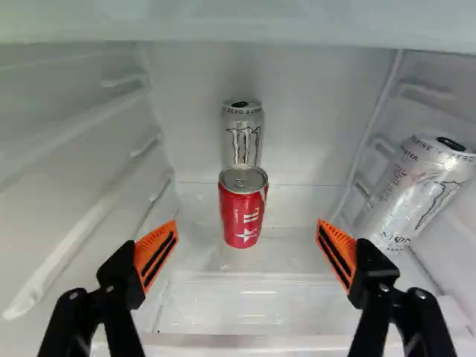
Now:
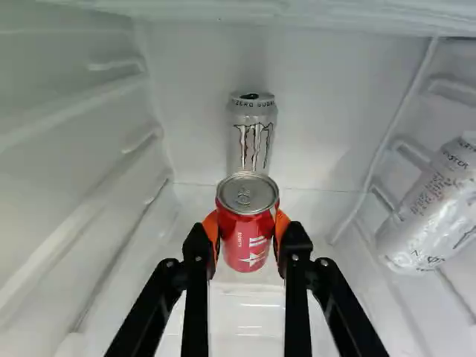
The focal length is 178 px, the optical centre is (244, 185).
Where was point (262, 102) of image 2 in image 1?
[250, 109]
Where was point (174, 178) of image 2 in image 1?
[175, 177]
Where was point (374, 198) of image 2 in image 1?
[357, 190]
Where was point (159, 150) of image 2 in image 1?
[161, 153]
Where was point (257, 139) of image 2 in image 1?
[248, 141]
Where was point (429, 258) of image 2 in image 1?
[396, 238]
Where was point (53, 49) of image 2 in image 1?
[74, 73]
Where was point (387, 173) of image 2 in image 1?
[367, 168]
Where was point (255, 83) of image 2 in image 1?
[245, 92]
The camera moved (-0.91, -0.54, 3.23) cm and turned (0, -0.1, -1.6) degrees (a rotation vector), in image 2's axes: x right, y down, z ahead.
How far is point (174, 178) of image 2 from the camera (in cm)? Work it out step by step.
Match in image 1: (175, 177)
Lens distortion: small
With the camera's turn undone = (175, 177) rotated by (0, 0.1, 1.6) degrees = (176, 175)
Parallax in y = 175 - 178 = -3 px, too small to triangulate
Depth ~ 33.8 cm
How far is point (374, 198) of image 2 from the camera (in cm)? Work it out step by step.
Match in image 1: (357, 190)
Lens distortion: small
With the camera's turn undone = (357, 190) rotated by (0, 0.1, 1.6) degrees = (357, 193)
Parallax in x = 357 - 374 = -17 px
Pixels from centre = 357 - 244 = 113 px
Depth = (focal length * move right - pixels from centre * move ahead) / parallax = (178 * (-0.91) - 113 * 3.23) / (-17) = (-161.98 - 364.99) / (-17) = -526.97 / (-17) = 31.0 cm
